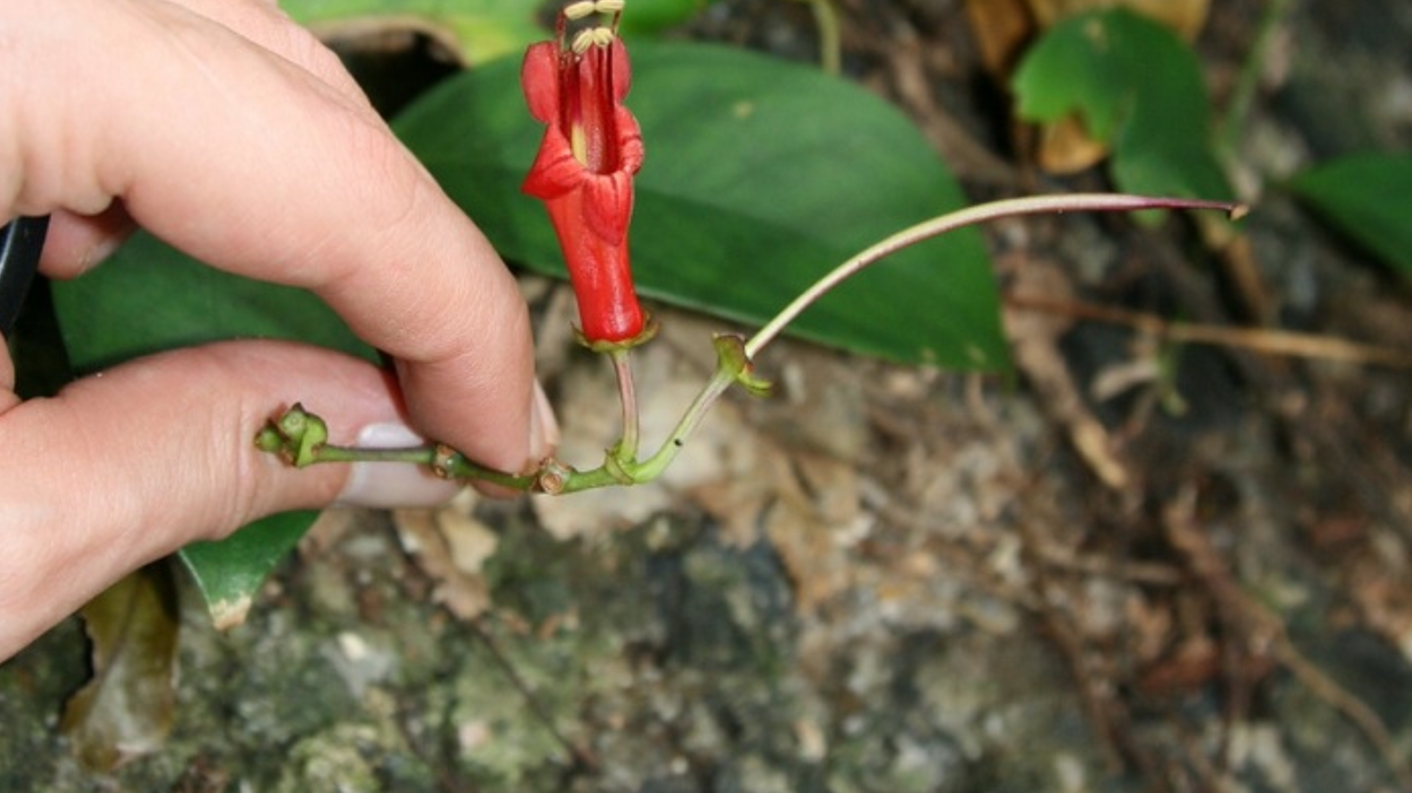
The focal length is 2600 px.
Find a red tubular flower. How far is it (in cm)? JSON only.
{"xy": [589, 165], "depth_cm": 30.1}
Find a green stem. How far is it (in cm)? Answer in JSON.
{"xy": [737, 364], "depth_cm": 29.4}
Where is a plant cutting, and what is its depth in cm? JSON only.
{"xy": [607, 283], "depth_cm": 30.0}
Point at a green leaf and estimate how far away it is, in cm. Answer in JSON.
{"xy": [743, 198], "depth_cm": 37.9}
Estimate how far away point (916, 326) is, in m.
0.37
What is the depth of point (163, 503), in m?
0.30
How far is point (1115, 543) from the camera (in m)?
0.45
